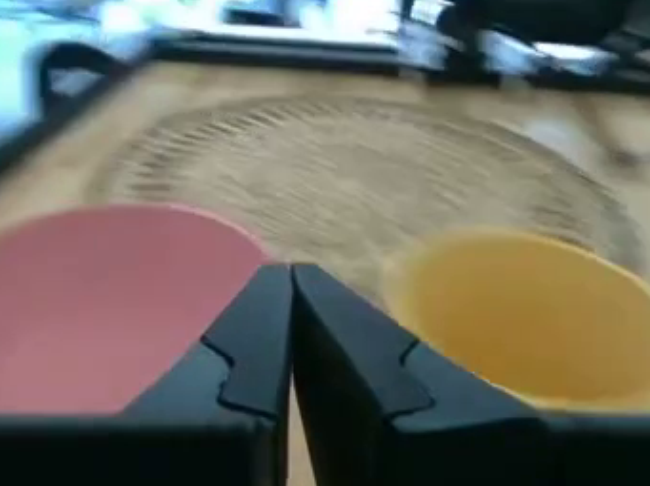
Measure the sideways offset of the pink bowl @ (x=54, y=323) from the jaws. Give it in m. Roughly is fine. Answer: 0.10 left
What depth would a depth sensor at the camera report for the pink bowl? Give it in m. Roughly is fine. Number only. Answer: 0.29
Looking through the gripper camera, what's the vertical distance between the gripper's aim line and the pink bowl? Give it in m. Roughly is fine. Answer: 0.10 down
